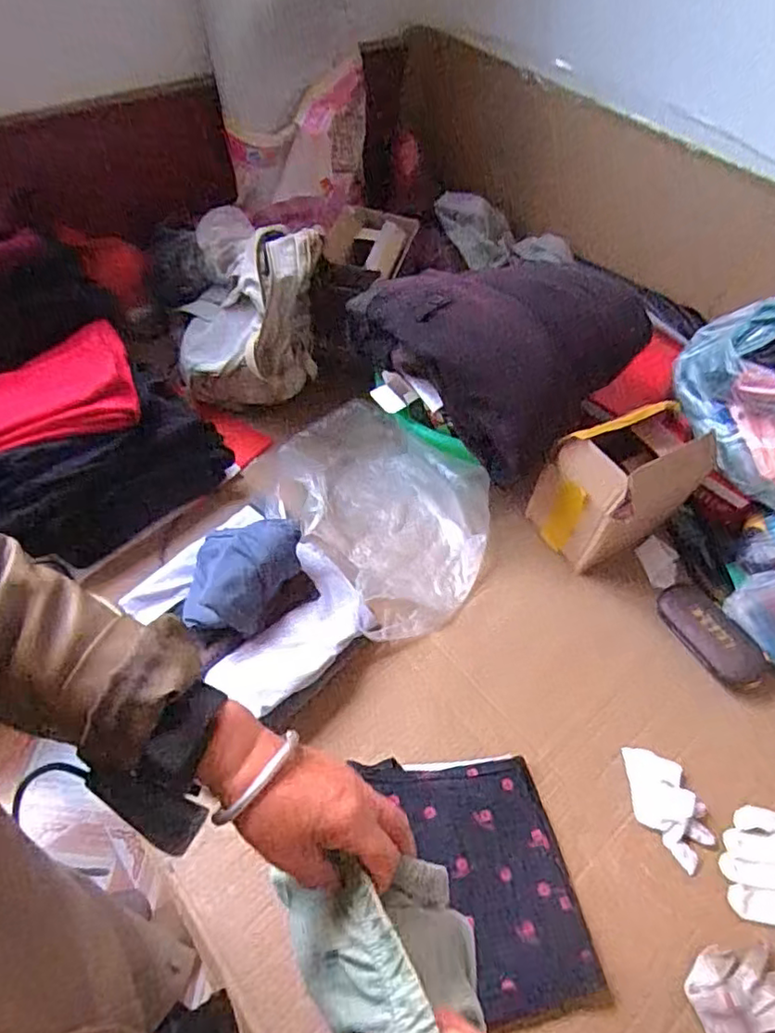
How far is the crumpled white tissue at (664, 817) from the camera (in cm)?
78.8
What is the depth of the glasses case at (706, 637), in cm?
92.5
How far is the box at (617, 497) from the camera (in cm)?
96.4
